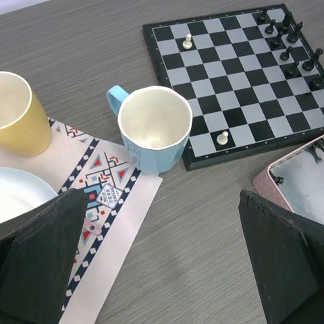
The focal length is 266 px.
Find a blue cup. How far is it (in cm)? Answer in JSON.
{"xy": [154, 128], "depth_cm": 37.7}
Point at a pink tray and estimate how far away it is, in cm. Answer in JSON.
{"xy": [276, 196], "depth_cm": 34.3}
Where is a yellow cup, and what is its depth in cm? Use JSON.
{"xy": [1, 111], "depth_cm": 35.1}
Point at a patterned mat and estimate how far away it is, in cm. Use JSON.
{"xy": [114, 196], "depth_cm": 36.9}
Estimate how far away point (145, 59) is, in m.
0.460
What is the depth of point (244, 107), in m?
0.417
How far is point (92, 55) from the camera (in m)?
0.457
